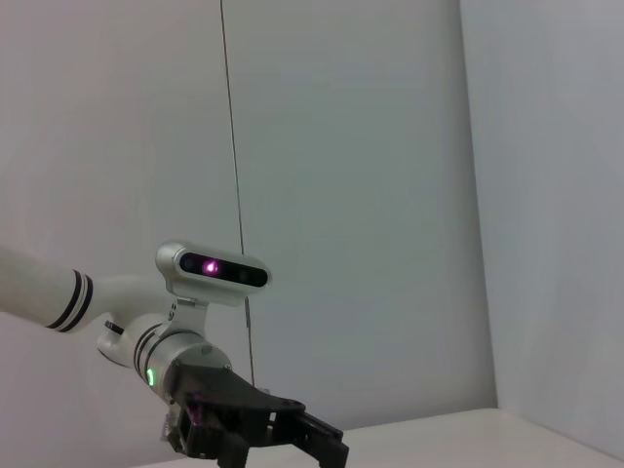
Query: Which is nearer to us in this shot, pixel <461, 278> or pixel <554, 376>?
Result: pixel <554, 376>
Query: does the white wall @ <389, 195> exceed 150 cm in distance from the camera
(yes/no)
Result: no
Query: How far from the camera would you say pixel <356, 447> is?
Result: 74.4 cm
Query: Find the depth of pixel <81, 405>.
Result: 74.5 cm
Query: How far is pixel <486, 19> from me, looking through this camera?
Result: 72.7 cm
Query: How far away from the viewer does pixel <466, 343> sit?
Result: 81.5 cm
Query: Let me check the distance from the white wall @ <389, 195> to pixel <486, 19>.
Result: 24.6 cm
